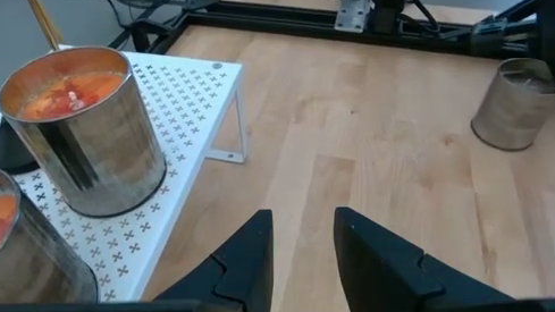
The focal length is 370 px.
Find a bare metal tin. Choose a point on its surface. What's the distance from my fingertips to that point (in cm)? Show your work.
Where the fingertips would meet: at (300, 221), depth ≈ 11.0 cm
Bare metal tin: at (513, 108), depth ≈ 43.2 cm
Ahead = object depth - fingertip depth = 43.2 - 11.0 = 32.2 cm
Right of the fingertips ≈ 28.3 cm
Down from the fingertips ≈ -7.7 cm
Distance = √(ahead² + right² + down²) = √(32.2² + 28.3² + (-7.7)²) = 43.6 cm
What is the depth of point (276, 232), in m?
0.400
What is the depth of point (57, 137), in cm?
19.9
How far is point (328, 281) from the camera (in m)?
0.360
